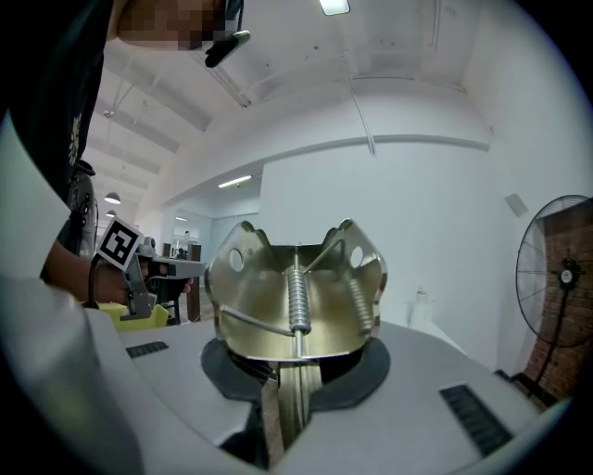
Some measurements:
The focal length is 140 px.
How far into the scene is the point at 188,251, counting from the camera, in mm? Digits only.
1791

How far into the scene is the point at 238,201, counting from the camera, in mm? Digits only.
4088

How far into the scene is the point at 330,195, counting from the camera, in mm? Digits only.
1070

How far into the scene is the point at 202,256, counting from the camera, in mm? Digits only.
4447

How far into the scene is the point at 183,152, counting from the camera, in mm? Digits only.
2479

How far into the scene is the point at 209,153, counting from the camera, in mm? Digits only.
1862

